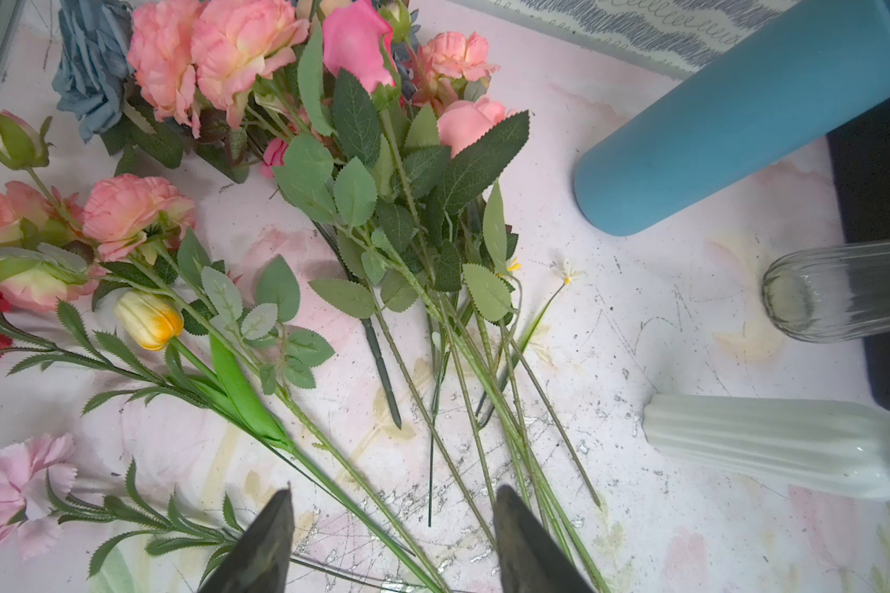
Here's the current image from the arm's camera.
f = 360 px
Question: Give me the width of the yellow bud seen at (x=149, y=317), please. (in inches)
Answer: Somewhere near 1.7 inches.

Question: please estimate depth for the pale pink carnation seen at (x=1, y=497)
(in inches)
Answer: The depth is 8.1 inches.

